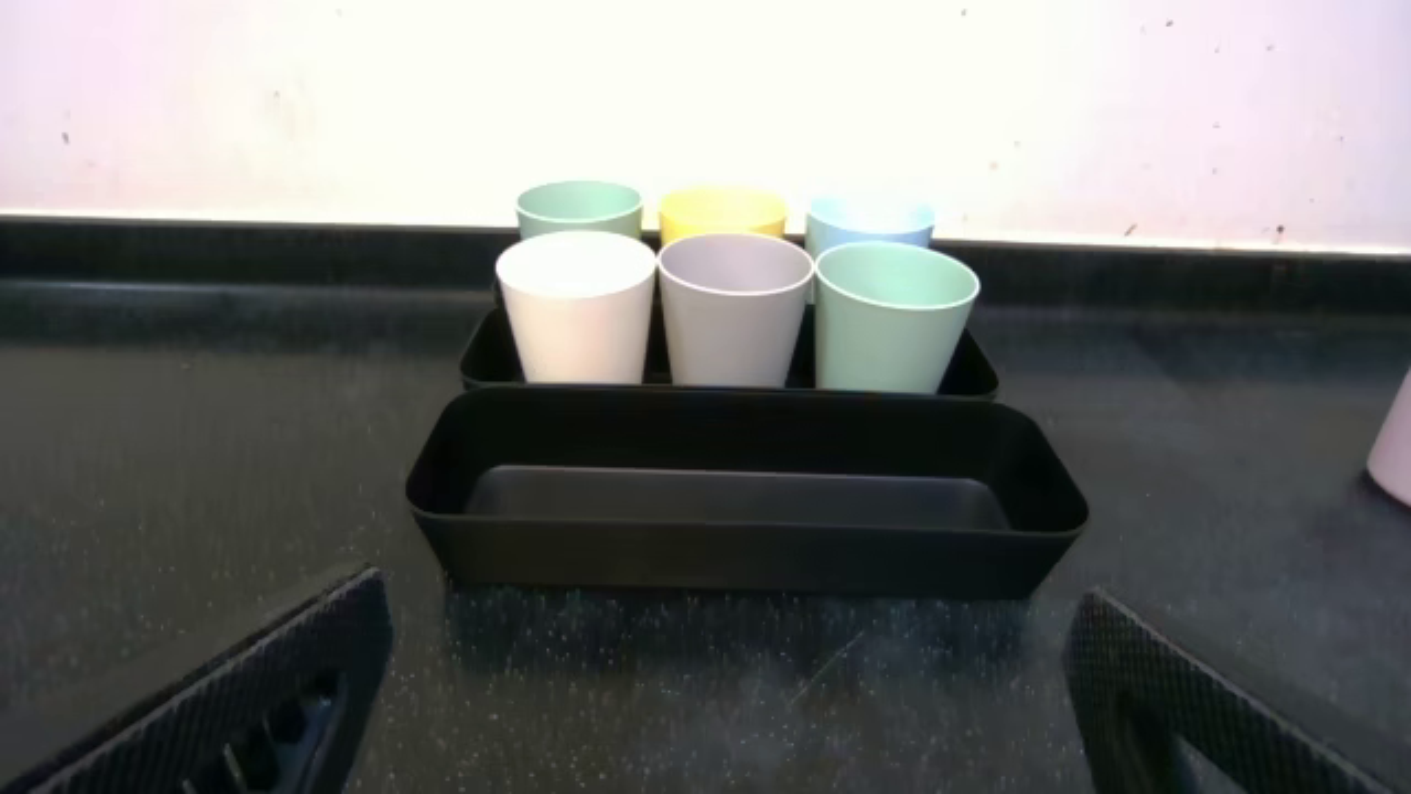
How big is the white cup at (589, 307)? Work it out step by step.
Real size: about 6.6 cm
Edge pixels: (505, 307), (649, 307)
Size in the image = 649 - 505 = 144 px
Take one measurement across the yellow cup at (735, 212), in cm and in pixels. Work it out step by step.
Real size: about 8.0 cm
Edge pixels: (659, 217), (785, 209)
Size in the image = sqrt((785 - 659)^2 + (217 - 209)^2) = 126 px
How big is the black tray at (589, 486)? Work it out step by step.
Real size: about 26.7 cm
Edge pixels: (409, 480), (1083, 501)
Size in the image = sqrt((1083 - 409)^2 + (501 - 480)^2) = 674 px
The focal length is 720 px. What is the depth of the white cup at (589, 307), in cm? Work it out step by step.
Distance from the camera = focal length * real size / size in the image = 720 * 6.6 / 144 = 33.0 cm
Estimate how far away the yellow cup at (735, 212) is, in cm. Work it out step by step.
Distance from the camera = focal length * real size / size in the image = 720 * 8.0 / 126 = 45.7 cm
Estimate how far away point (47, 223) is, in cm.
49.8
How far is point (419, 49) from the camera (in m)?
0.459
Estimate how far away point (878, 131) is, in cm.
48.1
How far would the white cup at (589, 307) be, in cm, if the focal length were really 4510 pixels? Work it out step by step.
Distance from the camera = focal length * real size / size in the image = 4510 * 6.6 / 144 = 206.7 cm
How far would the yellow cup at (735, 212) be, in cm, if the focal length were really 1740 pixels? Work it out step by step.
Distance from the camera = focal length * real size / size in the image = 1740 * 8.0 / 126 = 110.5 cm
